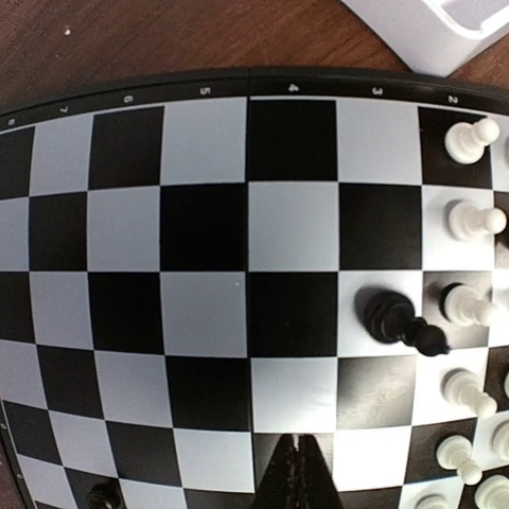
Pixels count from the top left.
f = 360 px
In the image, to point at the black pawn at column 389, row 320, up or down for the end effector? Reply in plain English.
Move up in the image.

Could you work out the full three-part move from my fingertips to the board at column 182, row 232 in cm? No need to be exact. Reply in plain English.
It needs 4 centimetres to the left, 5 centimetres up and 5 centimetres forward.

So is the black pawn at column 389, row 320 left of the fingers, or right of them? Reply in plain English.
Confirmed: right.

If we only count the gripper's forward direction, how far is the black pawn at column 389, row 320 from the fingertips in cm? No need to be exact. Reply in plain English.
4 centimetres or so.

